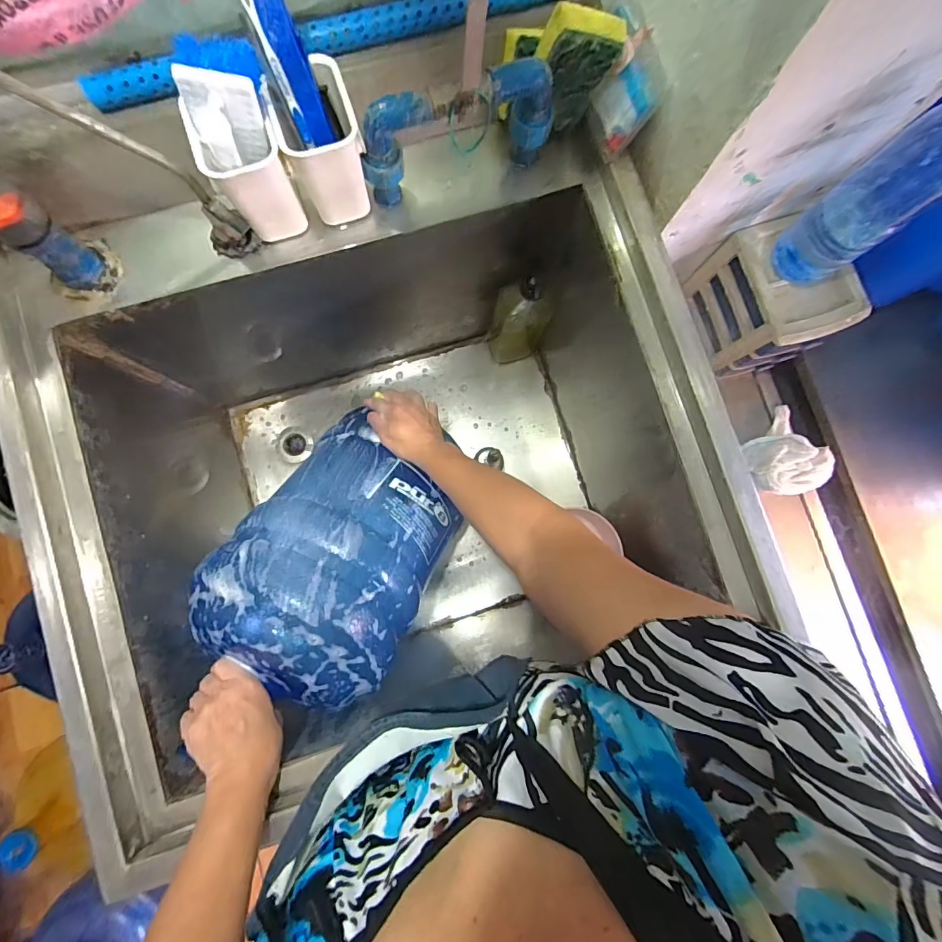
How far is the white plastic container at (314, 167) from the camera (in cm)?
44.2
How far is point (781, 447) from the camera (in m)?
0.667
